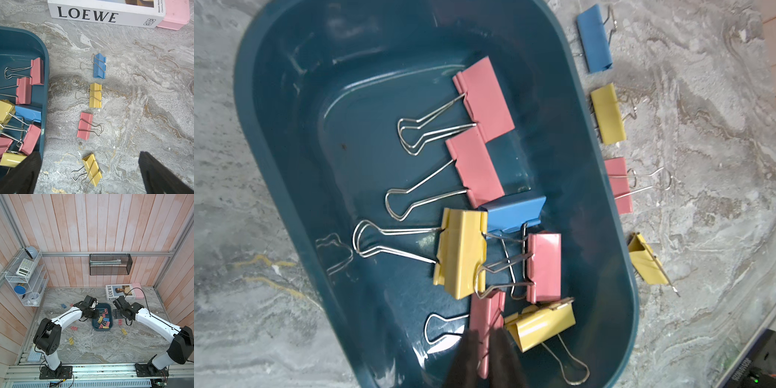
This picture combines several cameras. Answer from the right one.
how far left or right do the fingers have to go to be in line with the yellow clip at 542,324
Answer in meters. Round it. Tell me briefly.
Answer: About 0.04 m right, I think.
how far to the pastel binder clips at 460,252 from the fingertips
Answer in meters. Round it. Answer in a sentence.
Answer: The fingertips are 0.06 m from the pastel binder clips at 460,252.
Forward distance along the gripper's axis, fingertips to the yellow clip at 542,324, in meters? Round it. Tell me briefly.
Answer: Looks like 0.06 m.
